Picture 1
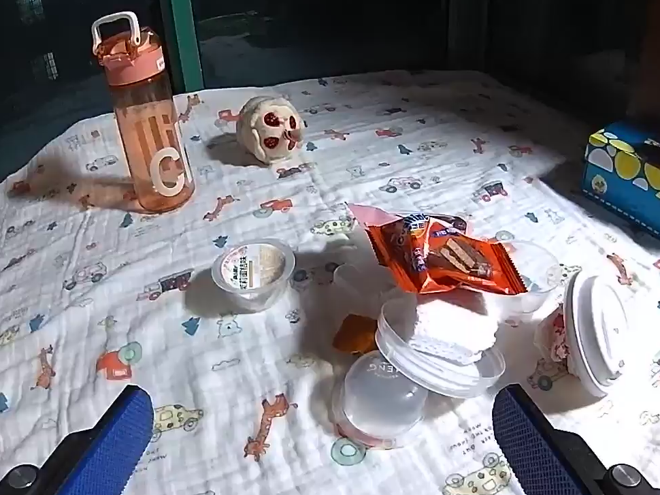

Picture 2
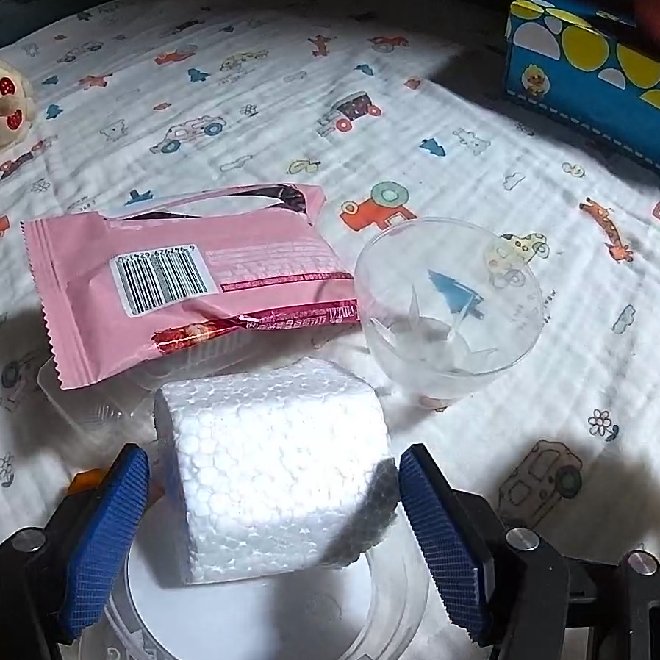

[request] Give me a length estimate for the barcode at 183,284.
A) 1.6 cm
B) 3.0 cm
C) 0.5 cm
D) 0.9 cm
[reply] B
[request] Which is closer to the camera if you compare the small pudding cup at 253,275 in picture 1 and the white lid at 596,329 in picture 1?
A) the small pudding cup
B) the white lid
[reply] B
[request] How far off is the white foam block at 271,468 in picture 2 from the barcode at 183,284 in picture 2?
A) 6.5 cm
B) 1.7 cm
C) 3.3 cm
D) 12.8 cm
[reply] A
